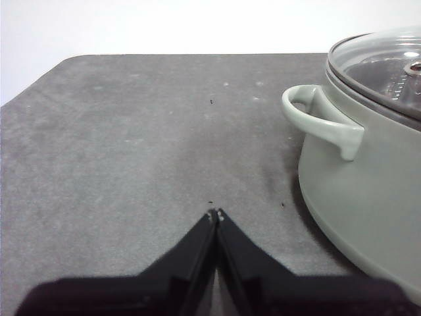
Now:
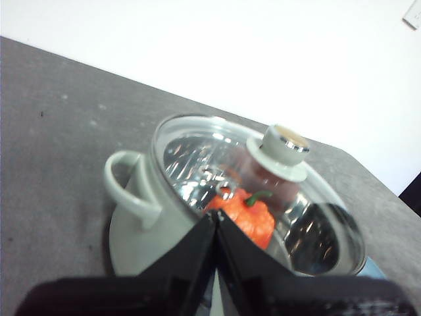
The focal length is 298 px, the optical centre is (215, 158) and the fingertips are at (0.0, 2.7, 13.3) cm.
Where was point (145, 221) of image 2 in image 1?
[345, 148]
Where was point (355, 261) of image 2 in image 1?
out of view
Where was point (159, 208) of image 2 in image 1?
[360, 128]
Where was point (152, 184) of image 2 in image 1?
[342, 105]
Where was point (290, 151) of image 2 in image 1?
out of view
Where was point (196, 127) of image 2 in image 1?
[380, 49]
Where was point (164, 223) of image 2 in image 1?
[373, 144]
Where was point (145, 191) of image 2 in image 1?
[335, 115]
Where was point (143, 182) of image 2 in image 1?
[329, 108]
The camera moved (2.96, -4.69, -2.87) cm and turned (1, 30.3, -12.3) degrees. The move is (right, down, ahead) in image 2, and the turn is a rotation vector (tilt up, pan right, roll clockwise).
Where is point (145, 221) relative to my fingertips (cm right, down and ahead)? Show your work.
Same point in image 1: (345, 148)
Lens distortion: small
Without the rotation = (345, 148) rotated by (-1, -30.3, 12.3) degrees = (180, 163)
Parallax in y = 163 - 221 = -58 px
Pixels from centre = 163 - 158 = 5 px
Depth = (focal length · move down - pixels from centre · move ahead) / parallax = (298 · (-4.69) - 5 · (-2.87)) / (-58) = (-1397.62 - (-14.35)) / (-58) = -1383.27 / (-58) = 23.8 cm
Right of the camera = (x - centre x) · depth / focal length = (145 - 215) · 23.8 / 298 = -5.6 cm
Down from the camera = (y - centre y) · depth / focal length = (221 - 158) · 23.8 / 298 = 5.0 cm
From the fingertips = (right, down, depth) - fingertips = (-5.6, 5.0, 23.8) - (0.0, 2.7, 13.3) = (-5.6, 2.3, 10.5) cm
Is that point where the fingertips would close? no
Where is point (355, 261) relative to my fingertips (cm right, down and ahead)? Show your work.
Same point in image 1: out of view, so can't triangulate
Estimated depth ≈ 27.8 cm
Right of the camera = (x - centre x) · depth / focal length = (355 - 215) · 27.8 / 298 = 13.1 cm
Down from the camera = (y - centre y) · depth / focal length = (261 - 158) · 27.8 / 298 = 9.6 cm
From the fingertips = (right, down, depth) - fingertips = (13.1, 9.6, 27.8) - (0.0, 2.7, 13.3) = (13.1, 6.9, 14.5) cm
Is that point where the fingertips would close? no
